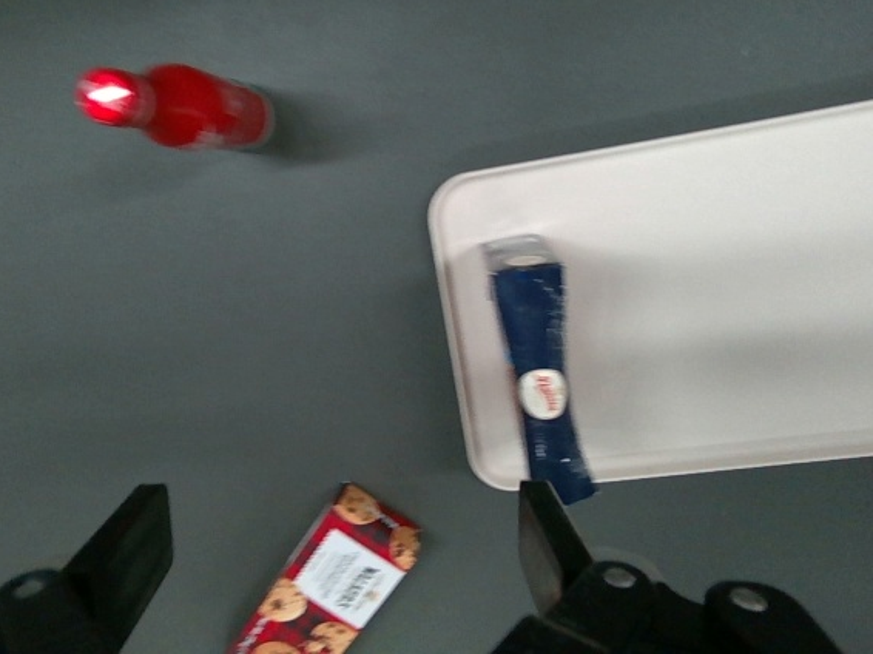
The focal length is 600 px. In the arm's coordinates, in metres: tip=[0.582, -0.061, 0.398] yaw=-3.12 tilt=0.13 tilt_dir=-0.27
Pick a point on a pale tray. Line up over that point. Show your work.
Pale tray: pixel (719, 255)
Spot straight below the gripper: (415, 305)
Error right in the image ≈ 0.231 m
Error up in the image ≈ 0.040 m
Image right, in the arm's axes = (cos(yaw), sin(yaw)) = (cos(-3.12), sin(-3.12)) = (-1.000, -0.022)
Image up, in the arm's axes = (-sin(yaw), cos(yaw)) = (0.022, -1.000)
Move = error right × image right + error up × image up = 0.231 × (-1.000, -0.022) + 0.040 × (0.022, -1.000) = (-0.230, -0.045) m
Target = tip + move = (0.582, -0.061) + (-0.230, -0.045) = (0.352, -0.106) m
Distance to move = √((-0.230)² + (-0.045)²) = 0.234 m
Lined up already (within 0.02 m)? 0.234 ≥ 0.02, so no
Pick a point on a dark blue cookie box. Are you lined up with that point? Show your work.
Dark blue cookie box: pixel (540, 378)
Spot straight below the gripper: (415, 305)
Error right in the image ≈ 0.084 m
Error up in the image ≈ -0.028 m
Image right, in the arm's axes = (cos(yaw), sin(yaw)) = (cos(-3.12), sin(-3.12)) = (-1.000, -0.022)
Image up, in the arm's axes = (-sin(yaw), cos(yaw)) = (0.022, -1.000)
Move = error right × image right + error up × image up = 0.084 × (-1.000, -0.022) + (-0.028) × (0.022, -1.000) = (-0.085, 0.026) m
Target = tip + move = (0.582, -0.061) + (-0.085, 0.026) = (0.497, -0.035) m
Distance to move = √((-0.085)² + 0.026²) = 0.089 m
Lined up (within 0.02 m)? 0.089 ≥ 0.02, so no
